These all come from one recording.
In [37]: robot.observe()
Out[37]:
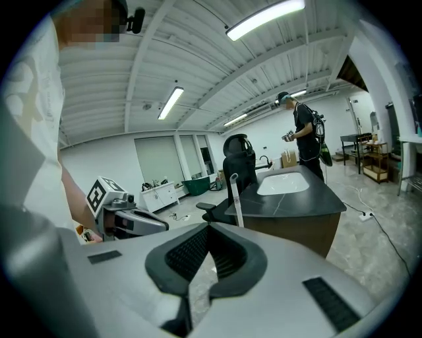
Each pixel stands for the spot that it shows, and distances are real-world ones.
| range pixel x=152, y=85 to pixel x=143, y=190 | 2.61 meters. |
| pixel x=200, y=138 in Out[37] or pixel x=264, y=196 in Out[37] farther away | Pixel x=200, y=138 in Out[37]. |
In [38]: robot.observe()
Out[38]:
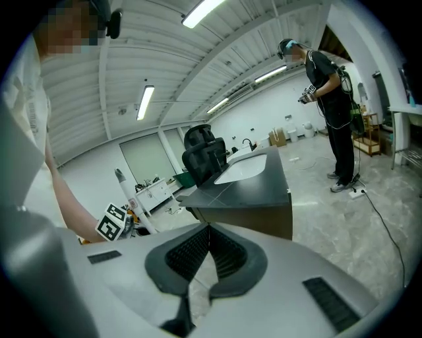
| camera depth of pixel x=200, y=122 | 5.12 meters. |
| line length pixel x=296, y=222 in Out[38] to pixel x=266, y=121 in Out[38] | 4.54 meters. |
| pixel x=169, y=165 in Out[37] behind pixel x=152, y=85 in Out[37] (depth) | 2.04 meters. |
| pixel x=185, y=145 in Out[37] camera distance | 4.16 meters. |
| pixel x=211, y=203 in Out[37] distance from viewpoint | 2.55 meters. |
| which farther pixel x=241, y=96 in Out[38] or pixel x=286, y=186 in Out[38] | Pixel x=241, y=96 in Out[38]. |
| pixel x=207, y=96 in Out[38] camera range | 3.34 meters. |
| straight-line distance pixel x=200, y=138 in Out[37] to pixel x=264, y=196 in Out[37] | 4.71 meters. |
